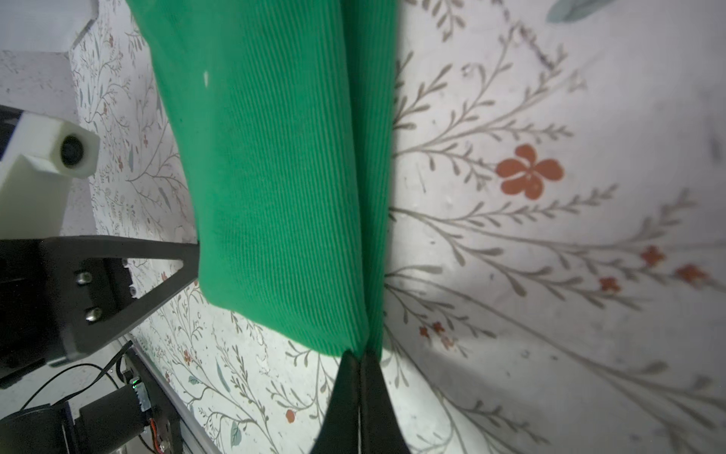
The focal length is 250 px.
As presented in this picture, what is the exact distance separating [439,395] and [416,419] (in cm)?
1.7

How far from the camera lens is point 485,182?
7.6 centimetres

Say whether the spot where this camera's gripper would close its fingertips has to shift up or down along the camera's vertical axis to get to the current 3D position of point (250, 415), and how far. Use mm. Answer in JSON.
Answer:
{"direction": "down", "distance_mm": 84}

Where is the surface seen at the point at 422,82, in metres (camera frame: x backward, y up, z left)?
(-0.083, 0.042, -0.020)

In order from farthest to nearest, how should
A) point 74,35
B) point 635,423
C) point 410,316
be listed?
point 74,35
point 410,316
point 635,423

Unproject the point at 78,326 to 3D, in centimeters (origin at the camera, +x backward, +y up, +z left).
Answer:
(-13.8, -5.4, 15.4)

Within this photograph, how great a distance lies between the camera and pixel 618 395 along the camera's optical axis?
64 millimetres

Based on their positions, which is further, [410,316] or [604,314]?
[410,316]

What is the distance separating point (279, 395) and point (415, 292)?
0.408ft

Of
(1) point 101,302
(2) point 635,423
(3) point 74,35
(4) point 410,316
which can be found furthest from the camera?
(3) point 74,35

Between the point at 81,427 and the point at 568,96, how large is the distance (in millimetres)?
498

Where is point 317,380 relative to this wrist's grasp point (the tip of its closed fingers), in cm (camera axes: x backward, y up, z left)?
(-4.1, -2.9, 2.2)

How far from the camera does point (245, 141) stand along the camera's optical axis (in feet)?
0.37

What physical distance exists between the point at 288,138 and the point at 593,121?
9.5cm

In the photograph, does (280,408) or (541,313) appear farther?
(280,408)

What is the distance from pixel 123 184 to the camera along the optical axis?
0.32 meters

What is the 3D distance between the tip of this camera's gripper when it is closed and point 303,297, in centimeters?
3.7

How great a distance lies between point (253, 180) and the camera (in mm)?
116

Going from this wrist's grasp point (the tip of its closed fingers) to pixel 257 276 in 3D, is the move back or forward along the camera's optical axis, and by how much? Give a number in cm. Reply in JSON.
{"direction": "forward", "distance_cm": 3.8}

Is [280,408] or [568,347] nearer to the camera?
[568,347]

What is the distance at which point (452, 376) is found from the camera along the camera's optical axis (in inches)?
3.53

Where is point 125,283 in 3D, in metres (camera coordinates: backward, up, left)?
(-0.169, -0.039, 0.157)

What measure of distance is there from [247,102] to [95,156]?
0.512ft

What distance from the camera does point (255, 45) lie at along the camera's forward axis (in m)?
0.10

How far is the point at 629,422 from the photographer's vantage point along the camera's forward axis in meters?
0.06

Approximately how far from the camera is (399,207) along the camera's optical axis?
9.4cm
